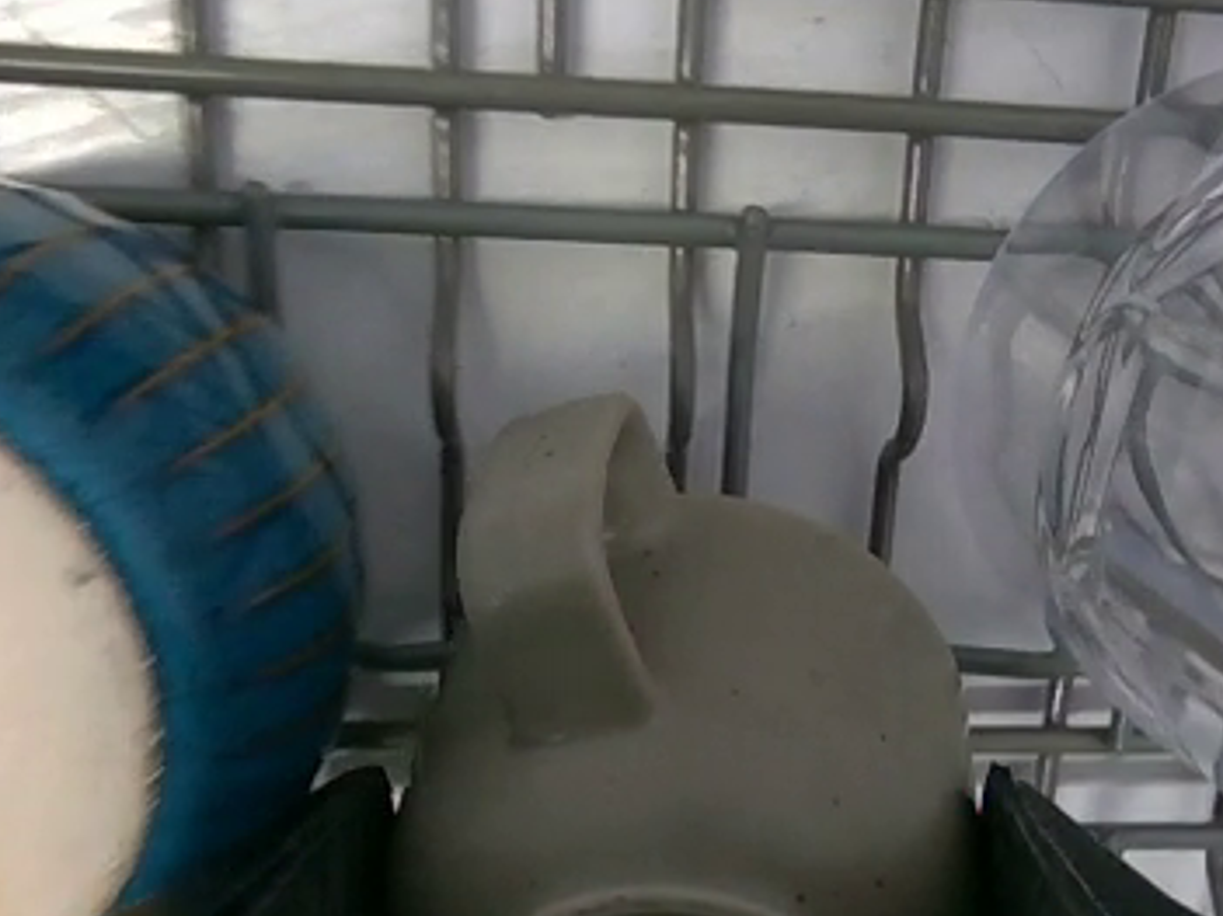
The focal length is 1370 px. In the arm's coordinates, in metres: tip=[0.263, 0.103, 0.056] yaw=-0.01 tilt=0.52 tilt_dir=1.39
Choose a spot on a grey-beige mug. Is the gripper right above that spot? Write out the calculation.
Grey-beige mug: at (684, 910)
Where the gripper would land: (681, 811)
Gap right in the image ≈ -0.002 m
Gap up in the image ≈ 0.008 m (as if seen from straight overhead; perspective puts the point's pixel below the landing spot)
Image right, in the arm's axes = (cos(yaw), sin(yaw)) = (cos(-0.01), sin(-0.01)) = (1.000, -0.010)
Image up, in the arm's axes = (-sin(yaw), cos(yaw)) = (0.010, 1.000)
Move = gap right · image right + gap up · image up = -0.002 · (1.000, -0.010) + 0.008 · (0.010, 1.000) = (-0.002, 0.008) m
New position = tip + move = (0.263, 0.103) + (-0.002, 0.008) = (0.261, 0.111) m
Length of the move = √((-0.002)² + 0.008²) = 0.008 m
Lined up (within 0.02 m)? 0.008 < 0.02, so yes
